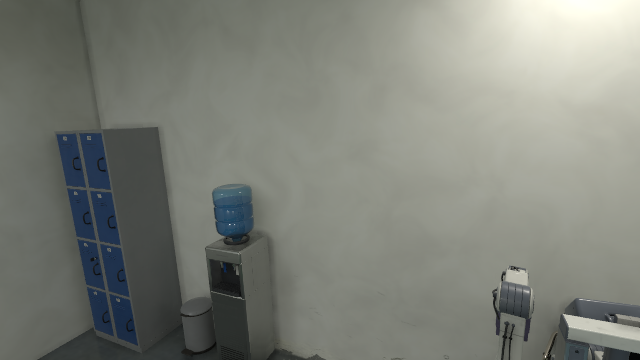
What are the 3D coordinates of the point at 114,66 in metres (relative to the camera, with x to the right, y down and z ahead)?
(-1.747, -0.965, 2.708)

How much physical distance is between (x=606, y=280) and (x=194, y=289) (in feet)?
9.424

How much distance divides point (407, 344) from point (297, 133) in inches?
61.39

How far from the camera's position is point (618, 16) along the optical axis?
1365 millimetres

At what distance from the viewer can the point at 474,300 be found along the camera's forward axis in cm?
184.9

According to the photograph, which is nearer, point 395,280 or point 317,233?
point 395,280

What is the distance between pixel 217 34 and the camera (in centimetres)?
222.0

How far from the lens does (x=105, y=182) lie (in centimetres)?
233.4

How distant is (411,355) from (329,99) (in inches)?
68.37

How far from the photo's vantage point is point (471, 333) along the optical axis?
6.212ft

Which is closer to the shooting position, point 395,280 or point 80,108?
point 395,280

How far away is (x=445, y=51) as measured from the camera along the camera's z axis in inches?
65.41

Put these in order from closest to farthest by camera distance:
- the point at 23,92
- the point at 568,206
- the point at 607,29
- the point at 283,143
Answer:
the point at 607,29
the point at 568,206
the point at 283,143
the point at 23,92

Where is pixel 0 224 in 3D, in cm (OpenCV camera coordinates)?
(-233.6, 32.5, 232.9)

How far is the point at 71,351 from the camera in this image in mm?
2648

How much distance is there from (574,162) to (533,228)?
0.375 meters

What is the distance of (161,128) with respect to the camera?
2622mm

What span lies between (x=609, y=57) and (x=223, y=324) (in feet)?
8.757

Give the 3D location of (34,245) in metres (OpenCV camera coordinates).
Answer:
(-2.259, 0.518, 2.521)

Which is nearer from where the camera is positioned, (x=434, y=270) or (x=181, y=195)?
(x=434, y=270)

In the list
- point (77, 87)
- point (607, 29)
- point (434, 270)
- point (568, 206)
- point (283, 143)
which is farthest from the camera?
point (77, 87)

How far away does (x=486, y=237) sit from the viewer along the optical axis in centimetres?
175.5

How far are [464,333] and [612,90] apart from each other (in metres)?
1.474
